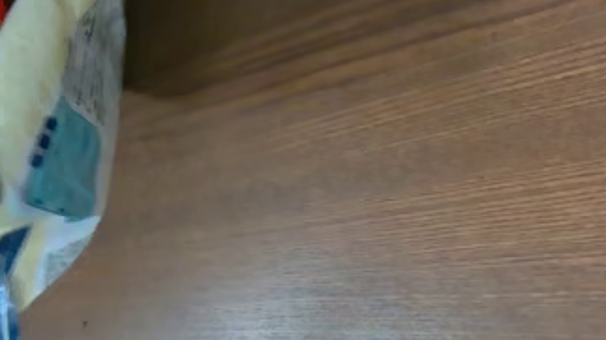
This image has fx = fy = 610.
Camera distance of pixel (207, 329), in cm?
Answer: It's about 41.6 cm away.
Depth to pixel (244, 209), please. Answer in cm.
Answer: Estimated at 36.9 cm.
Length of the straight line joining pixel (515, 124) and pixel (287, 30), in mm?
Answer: Approximately 129 mm.
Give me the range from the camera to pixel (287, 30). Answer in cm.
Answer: Approximately 32.1 cm.
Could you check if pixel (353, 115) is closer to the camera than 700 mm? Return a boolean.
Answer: true
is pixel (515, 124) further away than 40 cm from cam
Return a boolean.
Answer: false
